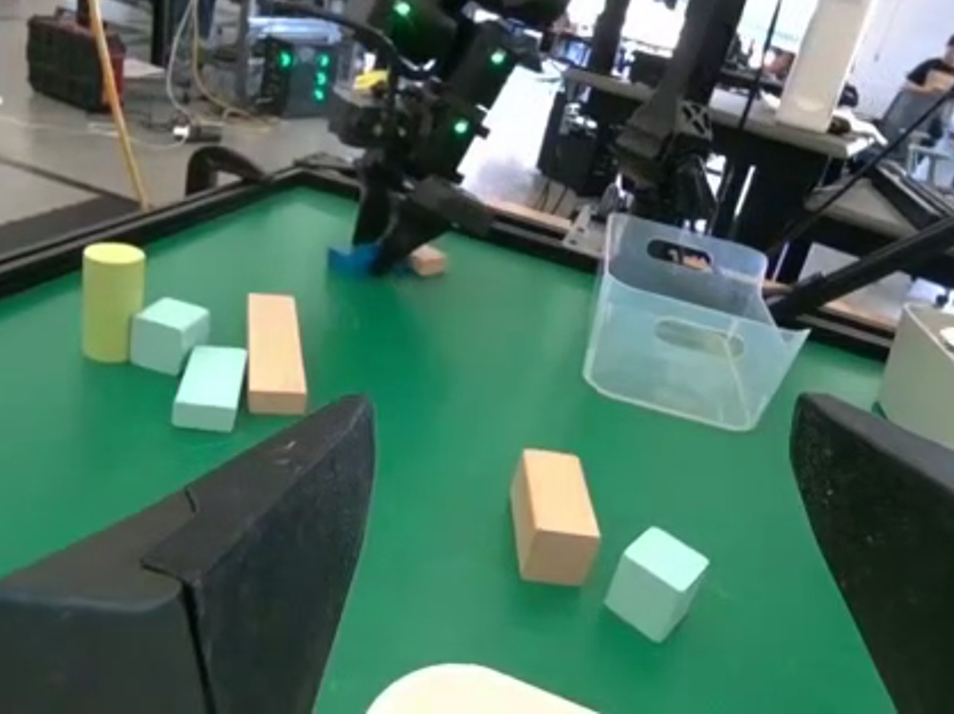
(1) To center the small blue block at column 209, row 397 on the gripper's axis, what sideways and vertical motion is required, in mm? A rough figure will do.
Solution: Left: 162 millimeters and down: 112 millimeters.
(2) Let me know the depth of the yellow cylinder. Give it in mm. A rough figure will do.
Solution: 384 millimeters.
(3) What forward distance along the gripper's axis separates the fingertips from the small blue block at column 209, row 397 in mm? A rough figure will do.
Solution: 235 millimeters.
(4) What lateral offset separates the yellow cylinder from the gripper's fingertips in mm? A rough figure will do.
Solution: Left: 220 millimeters.
